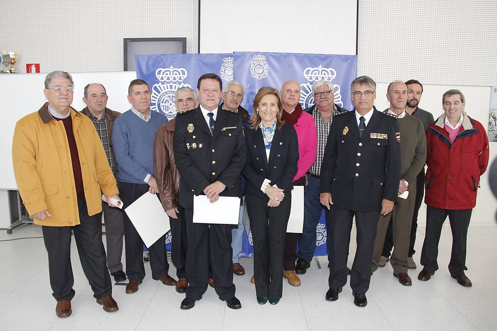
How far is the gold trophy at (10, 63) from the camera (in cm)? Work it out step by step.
Endpoints: (9, 51), (9, 73)
Real span ~ 30.9 cm
Apparent span = 73 - 51 = 22 px
Focal length ~ 360 px
Depth = focal length * real span / apparent span = 360 * 30.9 / 22 = 505.6 cm
